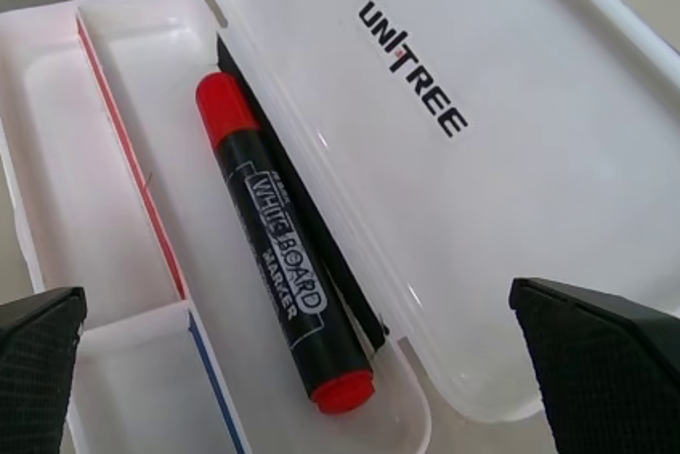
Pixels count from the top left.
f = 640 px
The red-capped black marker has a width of 1.4 cm.
